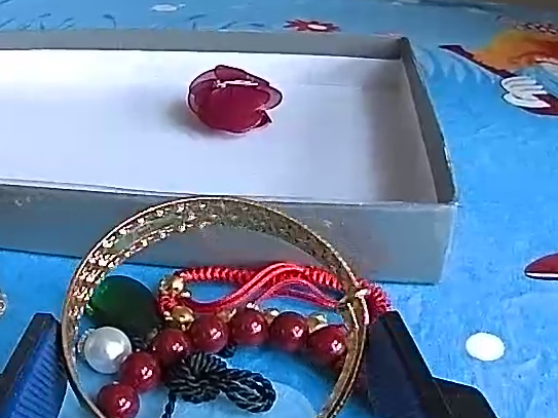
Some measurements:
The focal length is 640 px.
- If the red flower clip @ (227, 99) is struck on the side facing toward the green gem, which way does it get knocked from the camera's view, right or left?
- right
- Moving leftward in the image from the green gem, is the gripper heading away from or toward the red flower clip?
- away from
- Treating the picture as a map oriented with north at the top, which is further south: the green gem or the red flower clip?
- the green gem
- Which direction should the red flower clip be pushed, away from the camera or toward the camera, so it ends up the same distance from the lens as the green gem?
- toward the camera
